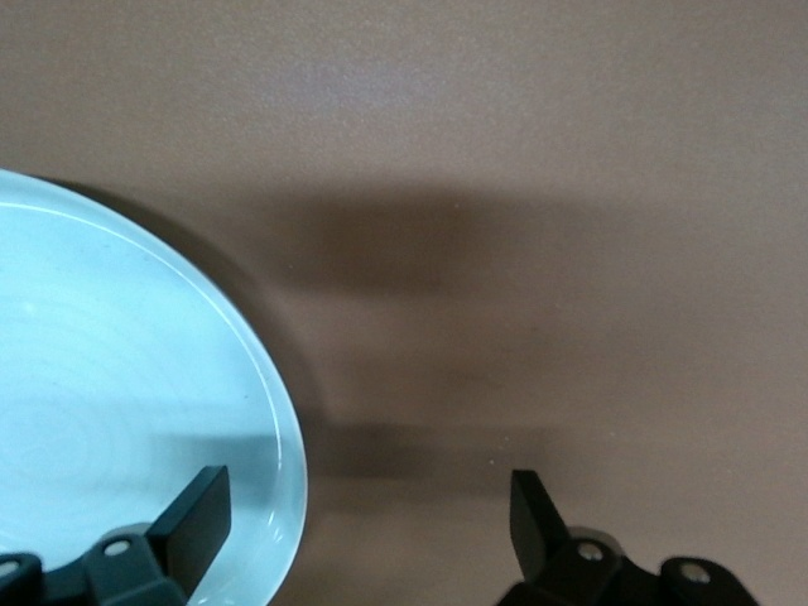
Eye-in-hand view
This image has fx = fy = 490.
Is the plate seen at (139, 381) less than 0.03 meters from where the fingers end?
No.

